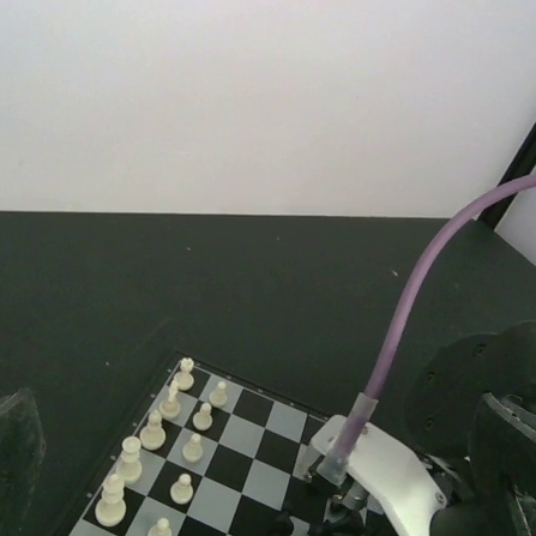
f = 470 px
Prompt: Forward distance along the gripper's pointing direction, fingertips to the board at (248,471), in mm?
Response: 188

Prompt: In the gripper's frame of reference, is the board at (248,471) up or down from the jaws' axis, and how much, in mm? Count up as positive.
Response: -236

